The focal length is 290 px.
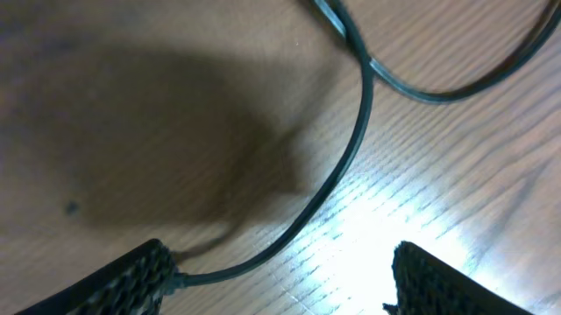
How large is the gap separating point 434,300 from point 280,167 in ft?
0.265

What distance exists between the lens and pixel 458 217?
14.8 cm

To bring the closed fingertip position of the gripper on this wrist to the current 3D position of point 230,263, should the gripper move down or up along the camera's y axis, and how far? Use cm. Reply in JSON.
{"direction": "down", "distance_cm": 1.8}

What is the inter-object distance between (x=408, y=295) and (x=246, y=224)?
0.247 feet

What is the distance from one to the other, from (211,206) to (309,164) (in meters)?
0.051

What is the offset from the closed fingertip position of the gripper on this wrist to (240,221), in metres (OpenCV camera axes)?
(-0.019, -0.003, 0.041)

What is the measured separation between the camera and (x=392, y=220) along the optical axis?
0.473 feet

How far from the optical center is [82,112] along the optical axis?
124 millimetres

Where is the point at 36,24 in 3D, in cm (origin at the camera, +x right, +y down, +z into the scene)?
(-10.4, -5.6, 11.9)

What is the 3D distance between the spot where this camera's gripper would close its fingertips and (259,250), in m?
0.046

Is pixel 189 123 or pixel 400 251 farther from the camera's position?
pixel 189 123

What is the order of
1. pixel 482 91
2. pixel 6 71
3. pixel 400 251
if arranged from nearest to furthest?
pixel 400 251 → pixel 6 71 → pixel 482 91

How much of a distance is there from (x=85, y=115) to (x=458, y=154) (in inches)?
7.05

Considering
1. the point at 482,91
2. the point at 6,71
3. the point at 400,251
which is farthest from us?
the point at 482,91

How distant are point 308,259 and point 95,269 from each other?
0.101 metres

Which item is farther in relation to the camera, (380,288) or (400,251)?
(380,288)

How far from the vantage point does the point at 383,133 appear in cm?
13.9

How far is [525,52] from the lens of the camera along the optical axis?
14.2 centimetres

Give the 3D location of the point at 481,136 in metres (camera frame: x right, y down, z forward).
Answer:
(0.102, -0.011, 0.145)

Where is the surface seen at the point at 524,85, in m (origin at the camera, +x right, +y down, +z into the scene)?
(0.124, -0.037, 0.144)

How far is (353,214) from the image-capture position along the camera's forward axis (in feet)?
0.465

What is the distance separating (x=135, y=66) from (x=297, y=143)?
0.080m

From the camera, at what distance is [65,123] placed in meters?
0.124

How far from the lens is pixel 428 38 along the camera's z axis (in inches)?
5.39

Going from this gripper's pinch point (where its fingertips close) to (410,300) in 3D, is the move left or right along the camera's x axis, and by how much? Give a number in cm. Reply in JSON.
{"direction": "right", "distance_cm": 4.0}

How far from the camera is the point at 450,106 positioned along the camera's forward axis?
0.464ft
